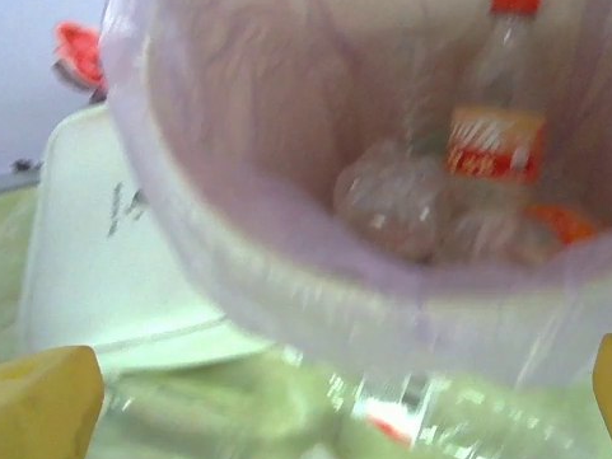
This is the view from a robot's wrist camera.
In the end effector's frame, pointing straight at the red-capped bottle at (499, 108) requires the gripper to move down.
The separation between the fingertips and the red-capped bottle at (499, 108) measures 25.8 cm.
